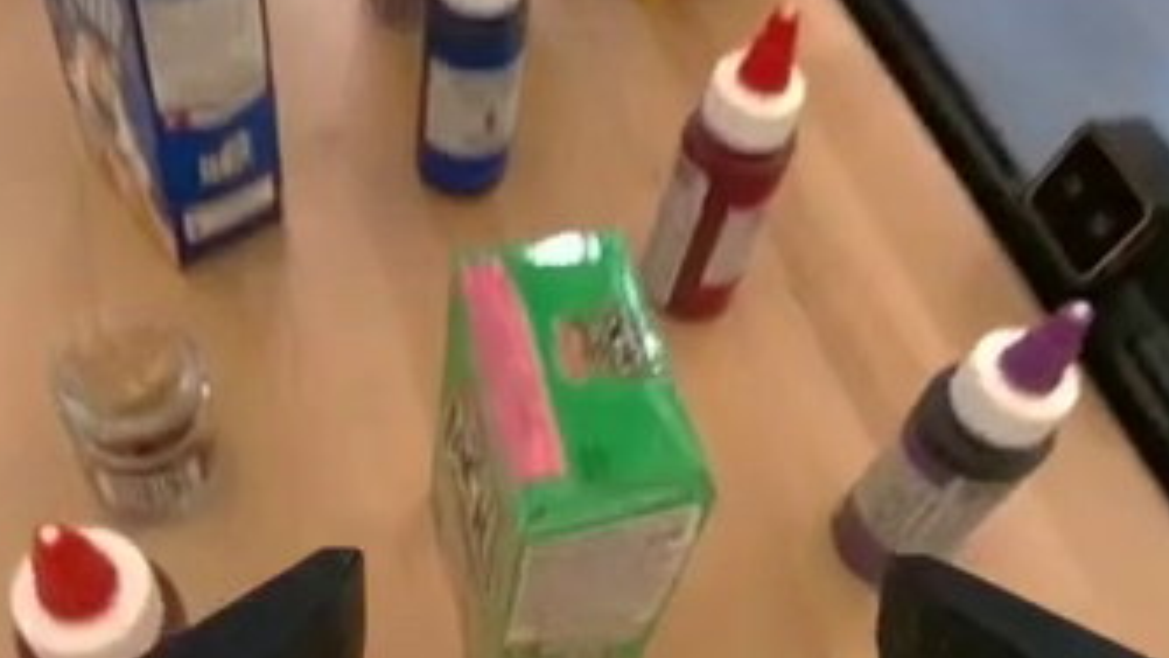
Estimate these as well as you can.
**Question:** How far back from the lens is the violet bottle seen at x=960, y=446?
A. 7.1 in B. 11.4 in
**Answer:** B.

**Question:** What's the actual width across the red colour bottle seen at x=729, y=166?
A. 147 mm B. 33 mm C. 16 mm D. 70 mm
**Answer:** B.

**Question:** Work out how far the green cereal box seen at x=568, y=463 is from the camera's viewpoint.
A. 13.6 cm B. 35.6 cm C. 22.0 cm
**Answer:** C.

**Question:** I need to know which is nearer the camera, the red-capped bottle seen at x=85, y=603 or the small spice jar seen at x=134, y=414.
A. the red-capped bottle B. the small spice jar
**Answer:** A.

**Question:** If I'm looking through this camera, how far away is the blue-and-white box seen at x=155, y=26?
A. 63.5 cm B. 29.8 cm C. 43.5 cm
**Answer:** B.

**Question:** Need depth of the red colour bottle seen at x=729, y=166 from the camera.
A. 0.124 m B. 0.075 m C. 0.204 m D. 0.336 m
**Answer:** D.

